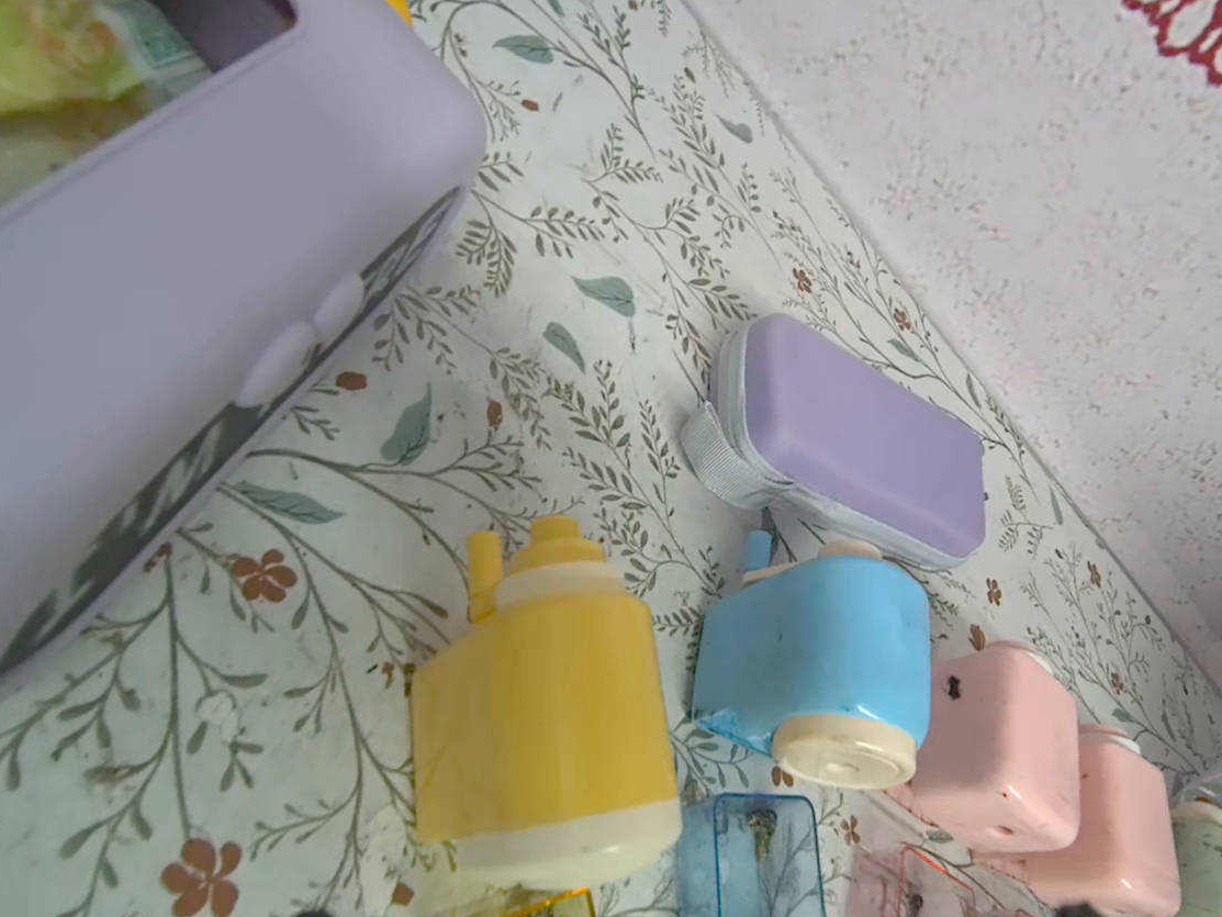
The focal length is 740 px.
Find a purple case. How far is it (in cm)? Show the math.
Position in the image: (813, 436)
Edges: (817, 522), (882, 372)
Apparent size = √((882 - 817)² + (522 - 372)²) = 163 px
Actual size ≈ 7.1 cm
Distance from the camera = focal length × actual size / apparent size = 740 × 7.1 / 163 = 32.2 cm
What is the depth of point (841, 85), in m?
0.47
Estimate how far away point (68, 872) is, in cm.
16.9
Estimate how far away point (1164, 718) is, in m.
0.52
